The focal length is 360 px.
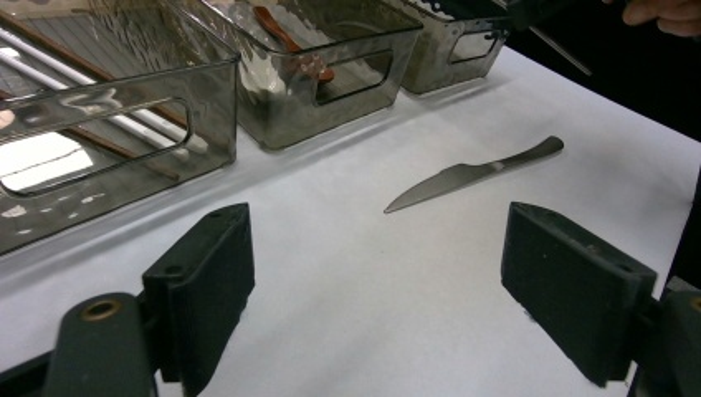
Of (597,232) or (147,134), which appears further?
(597,232)

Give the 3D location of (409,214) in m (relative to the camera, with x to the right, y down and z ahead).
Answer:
(0.041, 0.011, 0.249)

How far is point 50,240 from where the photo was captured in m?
0.180

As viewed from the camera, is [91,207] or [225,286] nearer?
[225,286]

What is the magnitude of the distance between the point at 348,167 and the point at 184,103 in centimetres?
12.2

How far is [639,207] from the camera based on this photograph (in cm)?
32.0

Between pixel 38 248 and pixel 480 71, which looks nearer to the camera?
pixel 38 248

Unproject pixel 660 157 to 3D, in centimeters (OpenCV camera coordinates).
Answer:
(34.5, -4.6, 39.6)

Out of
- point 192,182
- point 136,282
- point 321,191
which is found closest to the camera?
point 136,282

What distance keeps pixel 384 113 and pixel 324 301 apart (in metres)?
0.203

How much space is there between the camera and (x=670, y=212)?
326 mm

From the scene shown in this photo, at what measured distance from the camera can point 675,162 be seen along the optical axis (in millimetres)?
395

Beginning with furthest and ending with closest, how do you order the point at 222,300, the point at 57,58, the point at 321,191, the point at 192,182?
the point at 57,58 > the point at 321,191 > the point at 192,182 > the point at 222,300

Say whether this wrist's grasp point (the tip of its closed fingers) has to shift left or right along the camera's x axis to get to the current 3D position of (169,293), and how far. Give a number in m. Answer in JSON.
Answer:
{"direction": "left", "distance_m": 0.041}

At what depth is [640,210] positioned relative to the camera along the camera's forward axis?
31.7cm

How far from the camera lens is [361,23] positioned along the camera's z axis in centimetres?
34.1

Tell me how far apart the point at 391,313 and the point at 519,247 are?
115 mm

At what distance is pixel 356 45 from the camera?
246mm

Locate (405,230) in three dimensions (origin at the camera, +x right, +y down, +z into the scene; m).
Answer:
(0.037, 0.021, 0.238)

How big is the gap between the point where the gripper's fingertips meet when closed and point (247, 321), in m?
0.099

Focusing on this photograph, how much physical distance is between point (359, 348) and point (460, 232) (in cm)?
11.3

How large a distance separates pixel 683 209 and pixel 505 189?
191 millimetres

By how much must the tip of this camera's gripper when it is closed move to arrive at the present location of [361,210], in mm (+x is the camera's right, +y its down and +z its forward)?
(-2, 1, 128)

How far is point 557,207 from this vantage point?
0.292 metres

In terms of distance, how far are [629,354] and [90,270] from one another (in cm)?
20.9

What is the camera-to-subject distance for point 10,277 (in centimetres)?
16.4

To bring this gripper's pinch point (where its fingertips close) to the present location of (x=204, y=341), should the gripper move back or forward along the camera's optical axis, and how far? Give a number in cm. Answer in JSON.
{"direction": "back", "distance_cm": 4.4}
